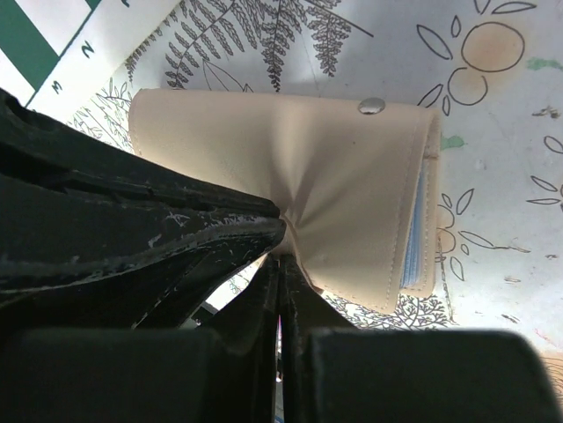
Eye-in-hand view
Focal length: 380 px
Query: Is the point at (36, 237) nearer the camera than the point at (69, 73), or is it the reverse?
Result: The point at (36, 237).
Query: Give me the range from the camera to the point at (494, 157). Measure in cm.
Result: Roughly 10.0 centimeters.
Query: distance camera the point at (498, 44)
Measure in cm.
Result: Roughly 8.5 centimeters.
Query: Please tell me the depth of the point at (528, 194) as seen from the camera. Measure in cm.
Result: Roughly 10.1 centimeters.
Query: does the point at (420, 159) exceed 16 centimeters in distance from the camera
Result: No.
